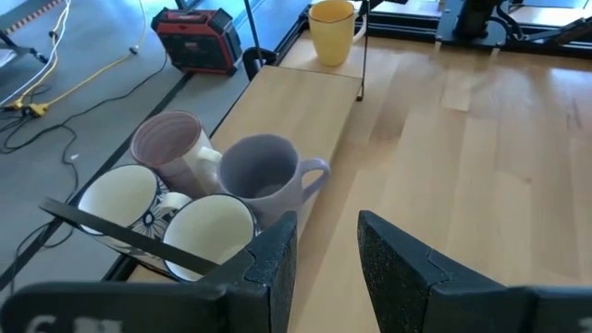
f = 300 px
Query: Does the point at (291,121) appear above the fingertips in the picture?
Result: Yes.
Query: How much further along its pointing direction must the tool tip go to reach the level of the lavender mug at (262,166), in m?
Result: 0.237 m ahead.
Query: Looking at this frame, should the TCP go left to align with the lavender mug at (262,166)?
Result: Yes.
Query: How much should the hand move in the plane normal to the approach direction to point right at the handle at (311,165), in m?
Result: To center the handle at (311,165) on the tool axis, the gripper moves 0.002 m to the right and 0.050 m down.
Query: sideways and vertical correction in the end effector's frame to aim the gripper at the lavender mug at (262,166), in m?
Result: Move the gripper 0.054 m to the left and 0.062 m down.
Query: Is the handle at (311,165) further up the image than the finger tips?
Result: Yes.
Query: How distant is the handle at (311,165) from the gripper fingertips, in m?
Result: It's 0.214 m.
